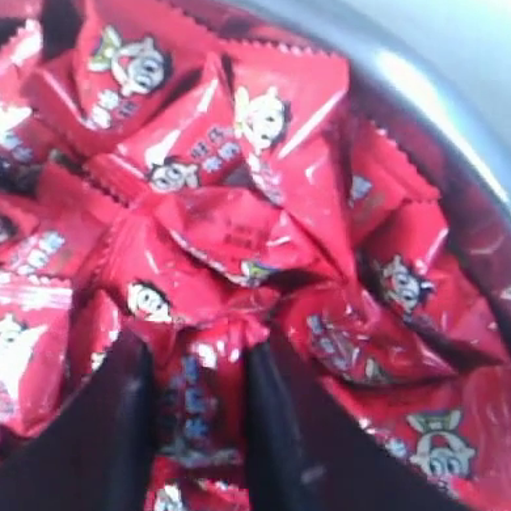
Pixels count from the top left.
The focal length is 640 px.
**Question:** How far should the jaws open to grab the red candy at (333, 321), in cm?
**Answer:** roughly 1.9 centimetres

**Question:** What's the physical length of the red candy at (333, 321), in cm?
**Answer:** Somewhere around 3.0 centimetres.

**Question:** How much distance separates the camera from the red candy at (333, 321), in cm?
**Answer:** Looks like 13.9 centimetres.

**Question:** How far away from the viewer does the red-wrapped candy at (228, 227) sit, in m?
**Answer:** The red-wrapped candy at (228, 227) sits about 0.130 metres away.

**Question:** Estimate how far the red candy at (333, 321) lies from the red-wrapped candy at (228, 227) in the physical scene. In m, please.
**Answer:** ~0.032 metres

